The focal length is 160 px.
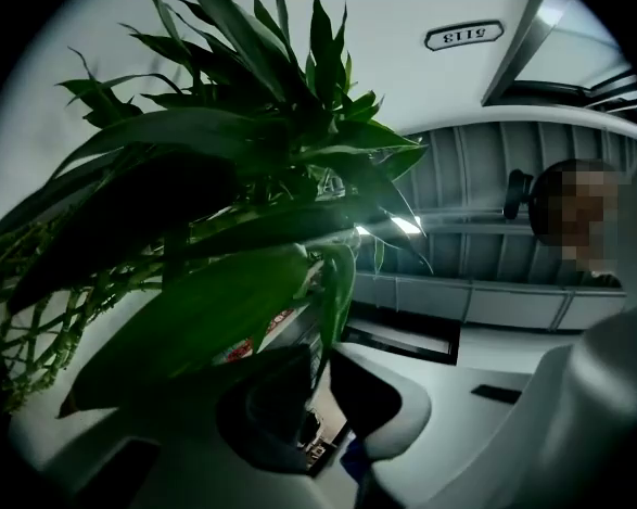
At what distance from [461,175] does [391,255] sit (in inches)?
53.80

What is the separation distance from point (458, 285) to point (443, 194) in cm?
106.4

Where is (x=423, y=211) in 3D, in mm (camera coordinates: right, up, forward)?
(1232, 520, 1697)

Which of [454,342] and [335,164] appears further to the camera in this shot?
[454,342]

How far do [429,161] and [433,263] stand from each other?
1269 mm

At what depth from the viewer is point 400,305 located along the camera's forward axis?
7.073ft

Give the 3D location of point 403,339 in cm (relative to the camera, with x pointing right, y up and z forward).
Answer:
(130.1, -129.8, 216.4)

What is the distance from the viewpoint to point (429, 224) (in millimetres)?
1718

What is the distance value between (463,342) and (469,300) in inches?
26.63

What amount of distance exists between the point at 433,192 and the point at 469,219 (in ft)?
1.669

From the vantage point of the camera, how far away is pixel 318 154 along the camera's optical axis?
238 millimetres

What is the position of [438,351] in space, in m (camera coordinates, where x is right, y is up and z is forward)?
(1.705, -1.359, 1.780)

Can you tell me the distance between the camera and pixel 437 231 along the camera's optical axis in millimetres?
1673

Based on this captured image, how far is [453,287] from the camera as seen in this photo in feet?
5.166

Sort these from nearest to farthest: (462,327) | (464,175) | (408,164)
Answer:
(408,164) < (464,175) < (462,327)

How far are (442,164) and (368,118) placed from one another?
1.863 m

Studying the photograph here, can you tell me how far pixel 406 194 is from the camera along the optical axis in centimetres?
179.2

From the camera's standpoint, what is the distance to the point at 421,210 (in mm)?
1721

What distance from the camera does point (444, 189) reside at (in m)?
1.490

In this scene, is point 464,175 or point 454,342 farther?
point 454,342

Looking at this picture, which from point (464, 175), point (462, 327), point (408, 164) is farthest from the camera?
point (462, 327)

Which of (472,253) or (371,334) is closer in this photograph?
(472,253)

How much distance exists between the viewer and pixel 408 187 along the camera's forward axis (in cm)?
173.8
